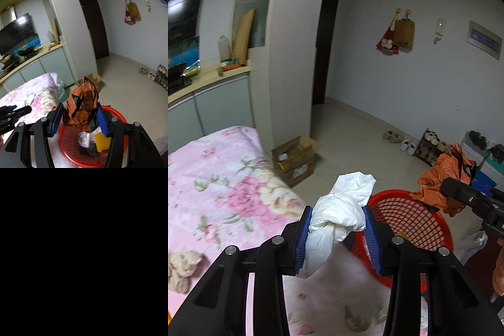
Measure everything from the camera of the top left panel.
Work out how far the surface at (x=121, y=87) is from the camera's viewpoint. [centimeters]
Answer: Around 117.9 centimeters.
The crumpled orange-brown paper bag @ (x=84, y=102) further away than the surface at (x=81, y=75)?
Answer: No.
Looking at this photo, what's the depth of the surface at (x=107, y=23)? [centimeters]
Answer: I'd say 157.6 centimeters.
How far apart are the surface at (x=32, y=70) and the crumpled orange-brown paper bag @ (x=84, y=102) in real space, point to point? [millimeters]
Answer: About 1183 millimeters.
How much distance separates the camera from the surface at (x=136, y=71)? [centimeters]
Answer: 138.7 centimeters from the camera.
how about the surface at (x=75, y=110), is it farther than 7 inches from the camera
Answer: No.
